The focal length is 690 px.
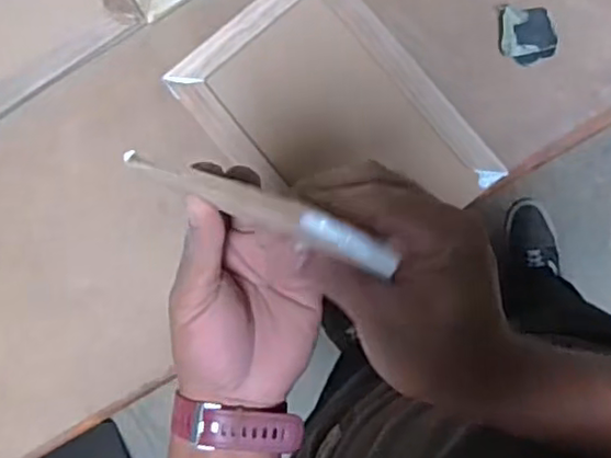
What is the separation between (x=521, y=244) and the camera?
1377 millimetres

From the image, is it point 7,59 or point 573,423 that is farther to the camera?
point 7,59

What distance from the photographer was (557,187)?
141.7 centimetres

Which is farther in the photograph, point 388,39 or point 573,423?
point 388,39

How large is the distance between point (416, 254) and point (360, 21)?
442 mm

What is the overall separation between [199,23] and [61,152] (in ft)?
0.631

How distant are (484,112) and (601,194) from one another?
82.7cm

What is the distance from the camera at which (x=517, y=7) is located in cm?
68.7

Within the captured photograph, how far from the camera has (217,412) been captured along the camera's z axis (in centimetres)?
39.1

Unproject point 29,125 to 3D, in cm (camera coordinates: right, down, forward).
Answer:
(-27.9, -10.6, 72.7)

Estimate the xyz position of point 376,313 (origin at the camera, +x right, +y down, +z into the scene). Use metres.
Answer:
(0.033, 0.039, 0.316)

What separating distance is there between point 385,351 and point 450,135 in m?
0.410

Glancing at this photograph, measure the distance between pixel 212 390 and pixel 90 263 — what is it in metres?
0.406

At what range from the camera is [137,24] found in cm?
70.9

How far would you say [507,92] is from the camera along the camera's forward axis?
2.290 ft

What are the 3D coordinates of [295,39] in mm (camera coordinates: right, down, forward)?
(-10, -193, 705)

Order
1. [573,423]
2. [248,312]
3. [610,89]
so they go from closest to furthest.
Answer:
1. [573,423]
2. [248,312]
3. [610,89]

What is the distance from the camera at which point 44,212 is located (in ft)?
2.412

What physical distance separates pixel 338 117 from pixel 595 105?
0.856 feet

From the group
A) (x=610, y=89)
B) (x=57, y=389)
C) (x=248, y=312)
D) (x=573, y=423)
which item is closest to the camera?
(x=573, y=423)

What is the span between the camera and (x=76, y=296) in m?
0.756

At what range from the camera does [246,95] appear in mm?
713

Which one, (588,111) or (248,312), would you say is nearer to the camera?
(248,312)
